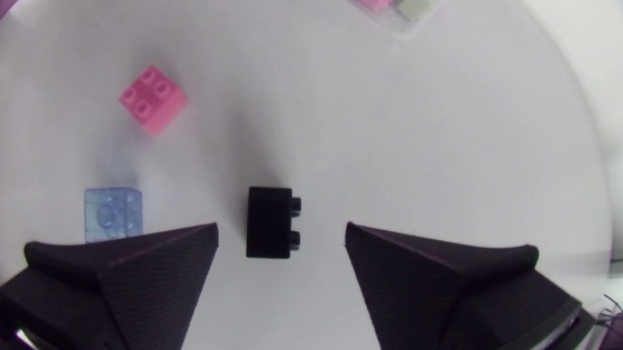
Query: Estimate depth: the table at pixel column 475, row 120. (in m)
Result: 0.18 metres
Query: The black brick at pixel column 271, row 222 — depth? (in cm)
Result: 11 centimetres
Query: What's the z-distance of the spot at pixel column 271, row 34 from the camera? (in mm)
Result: 162 millimetres
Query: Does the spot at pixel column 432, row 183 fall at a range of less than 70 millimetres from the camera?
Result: no
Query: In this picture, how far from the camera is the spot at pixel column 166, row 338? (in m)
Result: 0.06 metres
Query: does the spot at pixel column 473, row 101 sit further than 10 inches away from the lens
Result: no
